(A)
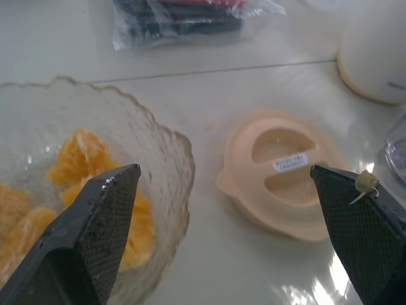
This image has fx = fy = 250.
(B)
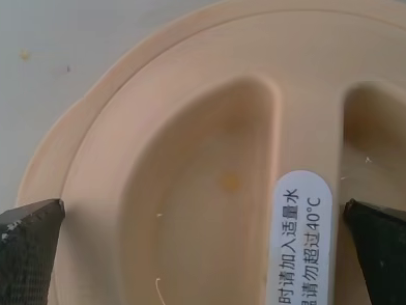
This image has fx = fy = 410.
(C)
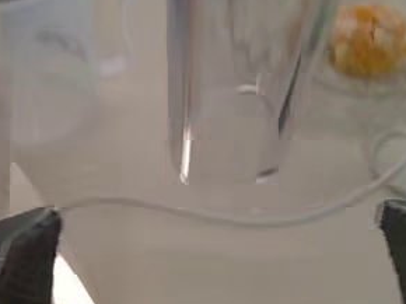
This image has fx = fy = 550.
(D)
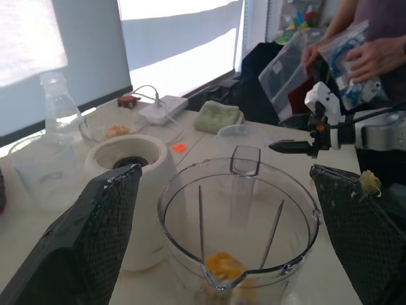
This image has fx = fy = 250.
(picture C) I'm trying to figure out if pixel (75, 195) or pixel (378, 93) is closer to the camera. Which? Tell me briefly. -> Pixel (75, 195) is nearer the lens.
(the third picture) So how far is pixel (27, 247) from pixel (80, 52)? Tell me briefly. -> It comes to 24.7 centimetres.
